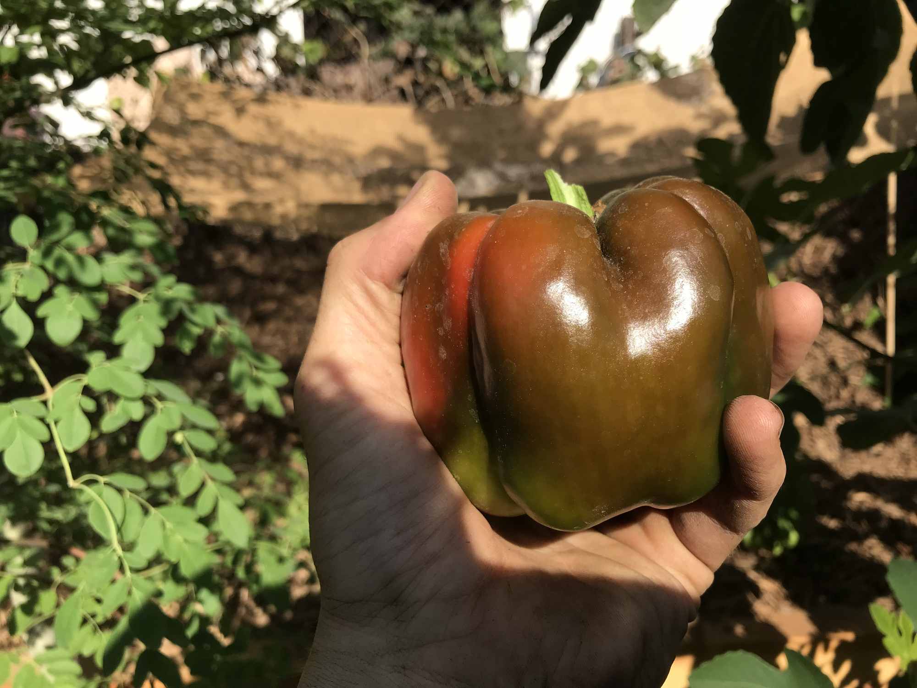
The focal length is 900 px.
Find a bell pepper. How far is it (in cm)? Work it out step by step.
Location: (586, 348)
Edge pixels: (418, 423), (762, 266)
Apparent size = sqrt((762 - 418)**2 + (423 - 266)**2) = 378 px
True size ~ 9.5 cm
Depth = focal length * true size / apparent size = 900 * 9.5 / 378 = 22.6 cm
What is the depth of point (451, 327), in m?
0.24
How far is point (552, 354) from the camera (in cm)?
21.9
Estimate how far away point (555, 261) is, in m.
0.22
